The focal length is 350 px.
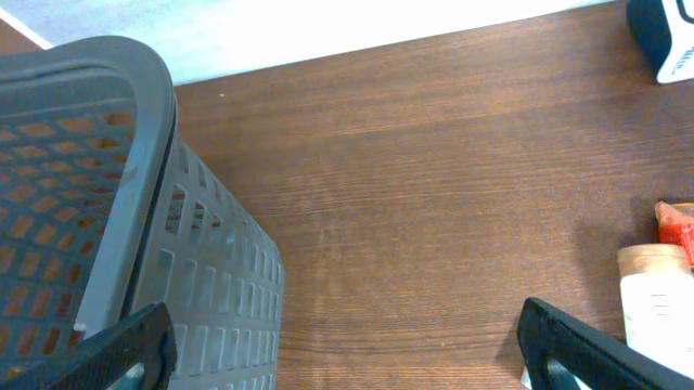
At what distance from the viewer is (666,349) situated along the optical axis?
0.928 ft

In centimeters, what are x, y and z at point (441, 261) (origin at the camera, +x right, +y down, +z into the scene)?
(10.3, 7.2, 38.7)

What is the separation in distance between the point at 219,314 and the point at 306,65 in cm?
41.7

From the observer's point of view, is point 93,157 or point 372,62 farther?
point 372,62

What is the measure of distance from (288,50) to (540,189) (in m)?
0.40

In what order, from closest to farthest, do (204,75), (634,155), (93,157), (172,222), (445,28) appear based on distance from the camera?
1. (172,222)
2. (93,157)
3. (634,155)
4. (445,28)
5. (204,75)

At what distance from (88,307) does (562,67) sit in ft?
1.73

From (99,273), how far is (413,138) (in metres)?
0.38

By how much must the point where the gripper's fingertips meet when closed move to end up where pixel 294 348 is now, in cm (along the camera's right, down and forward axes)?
(-5.8, 13.5, 29.2)

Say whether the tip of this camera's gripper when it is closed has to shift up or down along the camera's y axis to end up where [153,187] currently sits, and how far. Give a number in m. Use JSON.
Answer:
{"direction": "up", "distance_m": 0.037}

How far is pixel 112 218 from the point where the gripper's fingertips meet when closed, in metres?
0.11

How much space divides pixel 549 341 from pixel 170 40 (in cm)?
60.2

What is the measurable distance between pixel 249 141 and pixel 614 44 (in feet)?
1.63

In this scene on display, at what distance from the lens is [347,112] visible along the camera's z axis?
494 mm

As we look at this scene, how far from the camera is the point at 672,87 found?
40.1 centimetres

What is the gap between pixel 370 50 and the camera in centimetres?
52.8

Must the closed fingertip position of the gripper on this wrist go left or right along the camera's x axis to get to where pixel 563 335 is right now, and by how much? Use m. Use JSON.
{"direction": "right", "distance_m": 0.047}

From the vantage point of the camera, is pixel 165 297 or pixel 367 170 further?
pixel 367 170

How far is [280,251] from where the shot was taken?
0.44m

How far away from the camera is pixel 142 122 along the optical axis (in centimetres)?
16.1

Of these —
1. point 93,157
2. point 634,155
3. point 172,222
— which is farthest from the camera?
point 634,155

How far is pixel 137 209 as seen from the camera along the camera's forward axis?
14.3 centimetres

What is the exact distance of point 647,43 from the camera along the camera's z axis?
403 millimetres

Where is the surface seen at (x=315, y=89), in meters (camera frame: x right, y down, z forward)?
(-0.049, -0.159, 0.524)

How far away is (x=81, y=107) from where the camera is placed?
0.22 meters

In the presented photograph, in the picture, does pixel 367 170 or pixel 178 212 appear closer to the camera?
pixel 178 212

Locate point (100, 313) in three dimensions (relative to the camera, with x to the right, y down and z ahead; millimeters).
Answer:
(-90, 43, 127)
